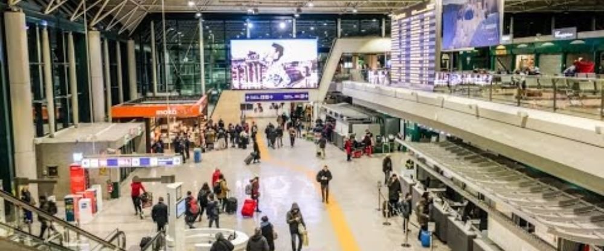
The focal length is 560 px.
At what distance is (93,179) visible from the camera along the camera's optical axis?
17984 millimetres

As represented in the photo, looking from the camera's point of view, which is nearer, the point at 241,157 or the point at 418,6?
the point at 418,6

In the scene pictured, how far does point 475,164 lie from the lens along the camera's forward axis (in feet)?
43.5

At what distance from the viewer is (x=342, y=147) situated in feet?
89.0

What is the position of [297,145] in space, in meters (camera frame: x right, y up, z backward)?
(-0.23, -1.04, -29.00)

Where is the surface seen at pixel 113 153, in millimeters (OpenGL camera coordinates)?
(-5801, -863, -17281)

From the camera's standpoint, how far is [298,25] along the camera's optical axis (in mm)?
37906

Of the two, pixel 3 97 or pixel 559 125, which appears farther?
pixel 3 97

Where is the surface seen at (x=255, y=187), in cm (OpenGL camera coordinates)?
(-130, -172, -1564)

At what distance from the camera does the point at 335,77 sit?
1378 inches

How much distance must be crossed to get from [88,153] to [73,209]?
2973mm

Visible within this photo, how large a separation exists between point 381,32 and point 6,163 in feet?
87.9

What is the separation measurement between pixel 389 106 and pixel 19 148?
40.1 feet

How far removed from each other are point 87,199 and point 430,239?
29.7 ft

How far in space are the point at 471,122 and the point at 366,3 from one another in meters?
22.7

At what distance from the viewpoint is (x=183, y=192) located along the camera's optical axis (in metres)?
18.1

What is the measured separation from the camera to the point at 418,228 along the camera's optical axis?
45.9 ft

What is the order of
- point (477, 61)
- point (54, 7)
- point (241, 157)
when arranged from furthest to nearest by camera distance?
point (477, 61), point (241, 157), point (54, 7)

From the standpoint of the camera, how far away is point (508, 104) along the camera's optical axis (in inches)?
444

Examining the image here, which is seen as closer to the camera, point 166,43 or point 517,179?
point 517,179

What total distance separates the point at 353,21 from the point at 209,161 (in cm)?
1796

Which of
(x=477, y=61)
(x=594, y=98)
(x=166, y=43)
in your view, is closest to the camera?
(x=594, y=98)

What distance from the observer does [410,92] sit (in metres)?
17.8
